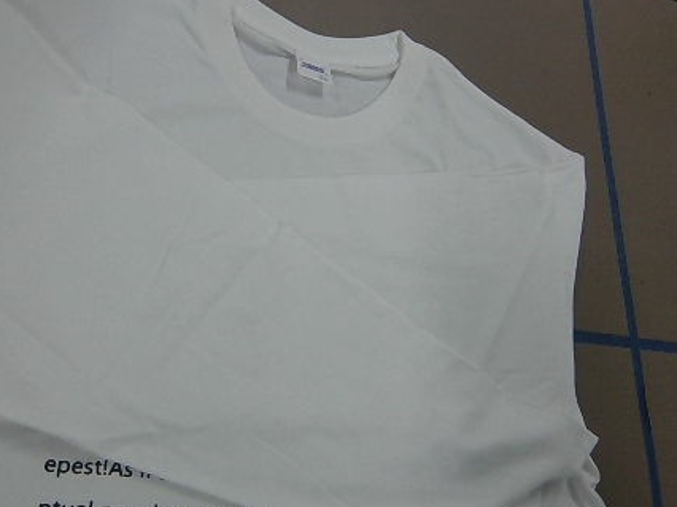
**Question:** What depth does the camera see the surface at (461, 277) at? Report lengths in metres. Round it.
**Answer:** 0.58 m.

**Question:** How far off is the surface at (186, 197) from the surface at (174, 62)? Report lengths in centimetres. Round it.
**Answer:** 10 cm.

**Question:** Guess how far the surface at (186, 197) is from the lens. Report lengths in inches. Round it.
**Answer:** 19 in.

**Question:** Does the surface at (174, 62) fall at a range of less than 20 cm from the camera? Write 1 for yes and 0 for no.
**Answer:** 0

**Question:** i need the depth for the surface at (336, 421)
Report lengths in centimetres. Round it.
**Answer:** 49 cm.

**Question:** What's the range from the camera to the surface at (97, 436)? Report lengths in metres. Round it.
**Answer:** 0.41 m.

